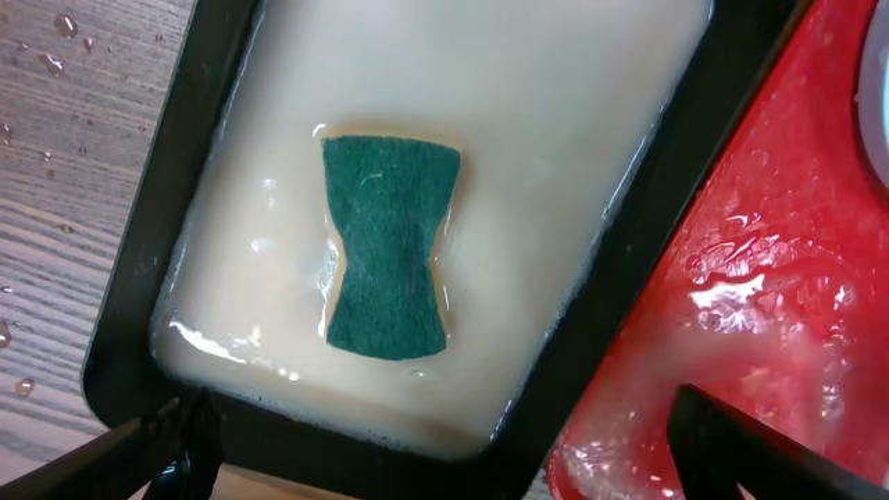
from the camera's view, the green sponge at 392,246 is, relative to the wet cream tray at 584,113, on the left.
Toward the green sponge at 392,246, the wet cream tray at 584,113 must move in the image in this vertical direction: down.
